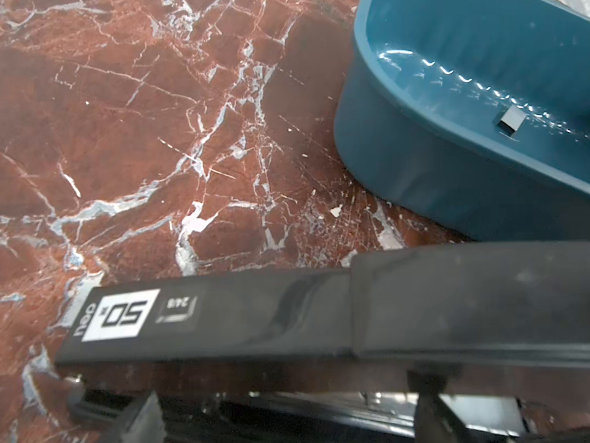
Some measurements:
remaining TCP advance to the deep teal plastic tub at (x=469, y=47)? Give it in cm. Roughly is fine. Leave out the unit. 22
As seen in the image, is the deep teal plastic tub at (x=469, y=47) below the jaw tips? no
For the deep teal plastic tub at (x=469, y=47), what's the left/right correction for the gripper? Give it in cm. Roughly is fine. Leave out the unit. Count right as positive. 14
